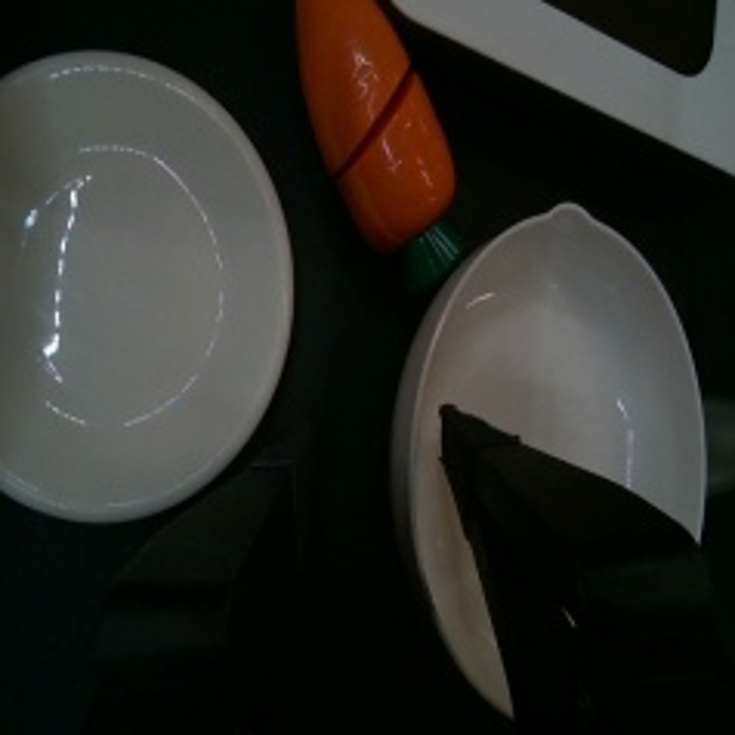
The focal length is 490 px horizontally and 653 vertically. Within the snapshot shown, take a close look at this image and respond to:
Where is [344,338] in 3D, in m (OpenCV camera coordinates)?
(-0.007, -0.006, 0.141)

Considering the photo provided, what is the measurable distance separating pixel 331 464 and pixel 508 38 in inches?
4.05

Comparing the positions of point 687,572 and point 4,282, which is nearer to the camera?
point 687,572

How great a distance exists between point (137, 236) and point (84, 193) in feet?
0.047

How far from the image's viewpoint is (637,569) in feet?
0.239

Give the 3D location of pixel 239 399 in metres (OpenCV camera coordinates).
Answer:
(-0.033, 0.006, 0.127)

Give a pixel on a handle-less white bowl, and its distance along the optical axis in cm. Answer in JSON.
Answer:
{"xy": [109, 288], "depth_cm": 12.2}

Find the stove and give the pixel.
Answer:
[588, 10]

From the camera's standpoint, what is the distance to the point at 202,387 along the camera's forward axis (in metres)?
0.126

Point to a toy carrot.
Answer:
[375,134]

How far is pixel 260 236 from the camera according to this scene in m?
0.128

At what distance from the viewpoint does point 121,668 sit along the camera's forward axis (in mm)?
69

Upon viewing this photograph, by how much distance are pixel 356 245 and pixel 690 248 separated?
12.8 cm

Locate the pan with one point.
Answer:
(588, 396)

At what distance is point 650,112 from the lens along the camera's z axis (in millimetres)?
146

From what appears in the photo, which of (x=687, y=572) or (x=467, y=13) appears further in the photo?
(x=467, y=13)

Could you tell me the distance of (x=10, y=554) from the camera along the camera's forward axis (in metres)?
0.118

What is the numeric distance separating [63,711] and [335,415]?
89 millimetres

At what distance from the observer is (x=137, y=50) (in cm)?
12.7

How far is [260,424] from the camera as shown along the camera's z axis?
134 millimetres
